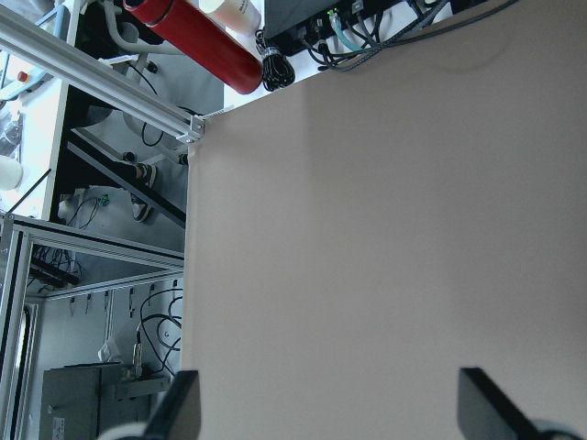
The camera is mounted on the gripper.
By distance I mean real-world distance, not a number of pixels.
Point (540, 187) and point (577, 426) are 20.9 cm apart.
Point (421, 350) and point (401, 346) are 2.2 cm apart.
Point (349, 300) and point (248, 358) are 16.6 cm apart.
